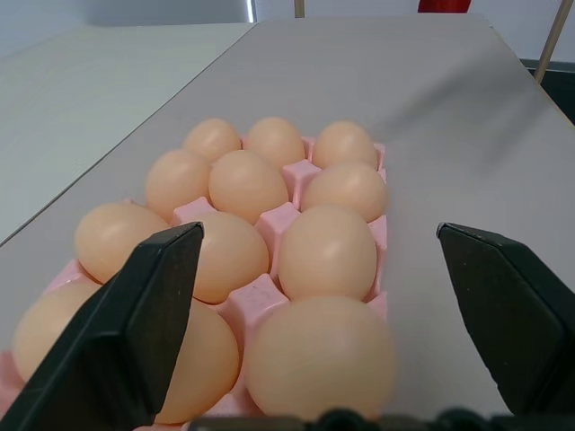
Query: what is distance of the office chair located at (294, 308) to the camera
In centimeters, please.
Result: I can't answer that: there isn't an office chair in the photo.
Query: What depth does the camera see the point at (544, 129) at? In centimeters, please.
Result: Somewhere near 27.0 cm.
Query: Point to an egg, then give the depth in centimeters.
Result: (321, 356), 9.7 cm
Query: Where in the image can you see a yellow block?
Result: I don't see the yellow block anywhere in the frame.
